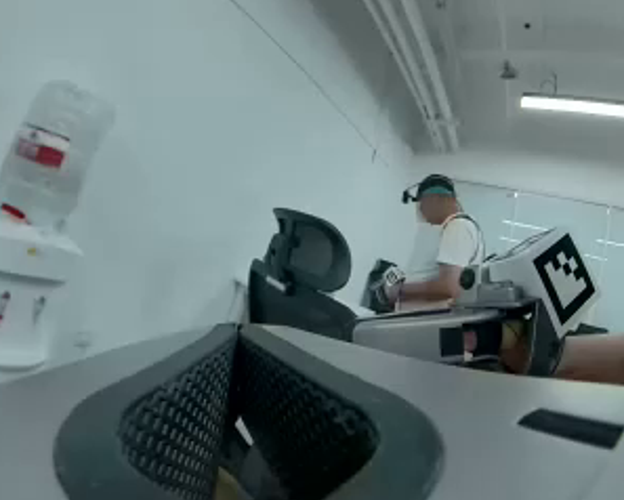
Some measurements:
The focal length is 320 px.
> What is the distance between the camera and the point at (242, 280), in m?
1.902 m or so.
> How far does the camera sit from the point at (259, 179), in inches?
70.0 in.
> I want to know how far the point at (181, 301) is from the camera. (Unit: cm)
158.3 cm, roughly.
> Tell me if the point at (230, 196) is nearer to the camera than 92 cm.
No
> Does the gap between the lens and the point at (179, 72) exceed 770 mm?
Yes
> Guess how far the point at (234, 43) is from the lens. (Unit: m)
Approximately 1.324 m.
